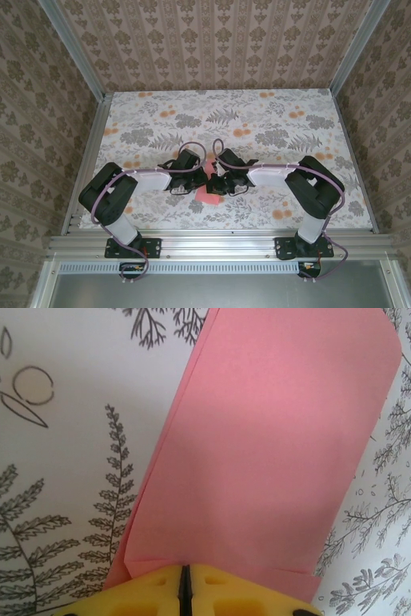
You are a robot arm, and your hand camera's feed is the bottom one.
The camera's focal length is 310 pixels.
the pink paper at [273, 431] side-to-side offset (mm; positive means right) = 28
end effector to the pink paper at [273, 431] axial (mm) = 25
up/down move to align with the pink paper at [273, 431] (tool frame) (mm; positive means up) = 38
